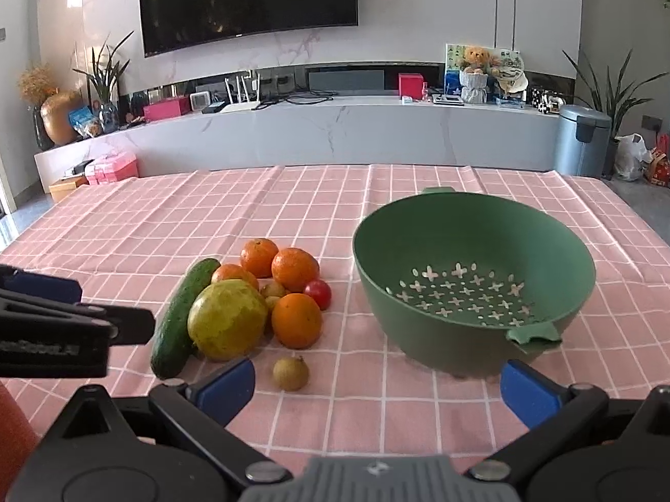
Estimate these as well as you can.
**Question:** If the empty green colander is tapped gently on its right side as the camera sees it, so it shifts a bit, are the cucumber and the empty green colander closer together or further apart afterwards?
**Answer:** Closer together.

**Question:** Numbering them 1 and 2 from the right in this photo, which gets number 1, the small brown fruit at (290, 373) or the empty green colander?
**Answer:** The empty green colander.

**Question:** Suppose the small brown fruit at (290, 373) leans over sideways onto the cucumber. Which side of the small brown fruit at (290, 373) should be propped, right or left, camera's view?
**Answer:** Left.

**Question:** Which would you need a smaller bag to carry, the small brown fruit at (290, 373) or the big yellow-green fruit at (227, 320)?
**Answer:** The small brown fruit.

